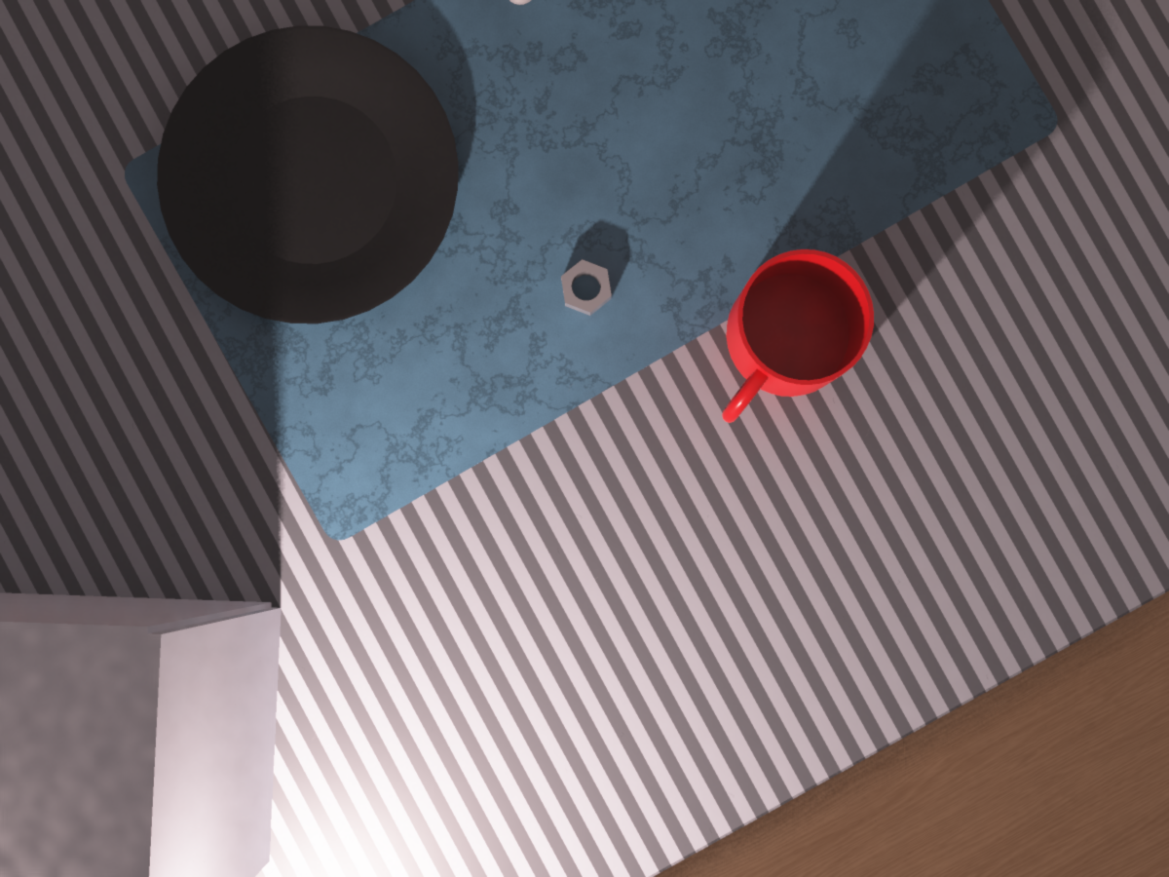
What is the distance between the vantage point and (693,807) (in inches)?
48.24

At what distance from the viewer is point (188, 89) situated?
48.37 inches

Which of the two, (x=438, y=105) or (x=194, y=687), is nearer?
(x=194, y=687)

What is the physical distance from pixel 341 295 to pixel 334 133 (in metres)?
0.116

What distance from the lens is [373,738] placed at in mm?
1227

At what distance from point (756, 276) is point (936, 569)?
0.815ft

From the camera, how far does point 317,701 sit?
1229mm

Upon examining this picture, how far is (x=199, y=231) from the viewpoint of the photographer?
1.231 m

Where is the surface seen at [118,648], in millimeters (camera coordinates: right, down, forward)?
(-229, 103, 881)

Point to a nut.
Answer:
[589, 271]

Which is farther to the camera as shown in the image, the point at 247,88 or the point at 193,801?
the point at 247,88

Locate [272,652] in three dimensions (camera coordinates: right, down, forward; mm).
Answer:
(-209, 143, 1203)

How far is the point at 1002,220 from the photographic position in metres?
1.249

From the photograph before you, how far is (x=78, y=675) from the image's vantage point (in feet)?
2.886

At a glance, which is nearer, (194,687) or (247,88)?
(194,687)

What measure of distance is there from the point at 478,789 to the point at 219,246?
0.413 m

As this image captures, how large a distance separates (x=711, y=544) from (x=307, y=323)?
315mm

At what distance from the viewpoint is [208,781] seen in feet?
3.310
